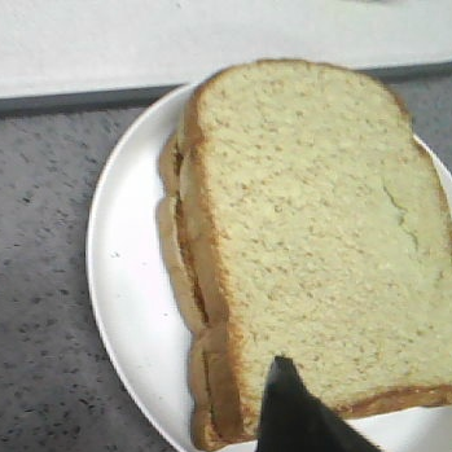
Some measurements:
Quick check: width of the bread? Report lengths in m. Approx. 0.117 m
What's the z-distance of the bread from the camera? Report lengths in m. Approx. 0.236 m
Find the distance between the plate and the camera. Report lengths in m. Approx. 0.244 m
